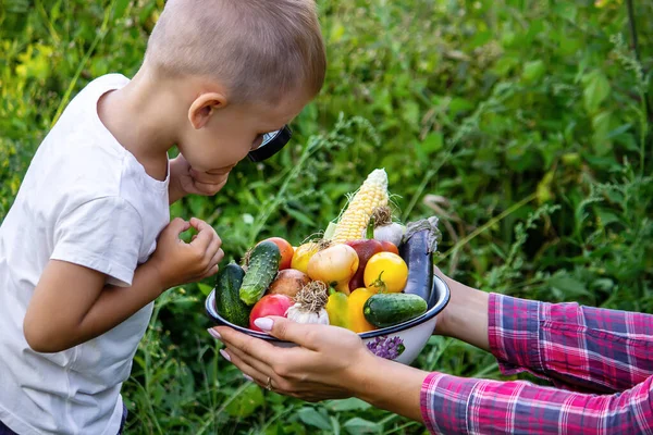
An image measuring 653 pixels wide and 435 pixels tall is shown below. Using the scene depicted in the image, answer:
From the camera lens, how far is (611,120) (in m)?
3.47

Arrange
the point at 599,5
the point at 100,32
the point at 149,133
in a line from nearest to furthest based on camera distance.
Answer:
the point at 149,133 → the point at 100,32 → the point at 599,5

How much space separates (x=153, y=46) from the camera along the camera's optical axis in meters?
1.72

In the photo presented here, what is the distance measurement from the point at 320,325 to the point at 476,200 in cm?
248

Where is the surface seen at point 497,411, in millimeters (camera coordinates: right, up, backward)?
(352, -399, -1739)

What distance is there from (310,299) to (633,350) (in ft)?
2.86

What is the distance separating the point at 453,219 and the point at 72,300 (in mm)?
2253

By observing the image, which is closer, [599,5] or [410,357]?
[410,357]

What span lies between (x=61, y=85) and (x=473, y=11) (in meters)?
1.92

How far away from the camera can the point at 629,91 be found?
145 inches

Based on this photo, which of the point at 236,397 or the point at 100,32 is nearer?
the point at 236,397

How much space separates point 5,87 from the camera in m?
3.40

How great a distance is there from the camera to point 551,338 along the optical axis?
7.16 feet

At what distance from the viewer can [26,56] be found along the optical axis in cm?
358

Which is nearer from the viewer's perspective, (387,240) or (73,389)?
(73,389)

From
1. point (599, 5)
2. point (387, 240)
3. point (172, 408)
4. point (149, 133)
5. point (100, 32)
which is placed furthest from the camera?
point (599, 5)

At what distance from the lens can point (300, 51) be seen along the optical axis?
1.70 m

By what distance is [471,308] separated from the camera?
2.26 metres

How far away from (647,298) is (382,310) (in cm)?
177

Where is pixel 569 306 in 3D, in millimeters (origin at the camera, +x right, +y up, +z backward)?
(634, -231, -2205)

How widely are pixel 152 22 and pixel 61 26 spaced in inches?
16.8

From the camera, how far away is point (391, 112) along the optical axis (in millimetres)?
3938

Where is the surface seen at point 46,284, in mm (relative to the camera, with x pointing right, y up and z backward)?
(-519, -124, -1567)
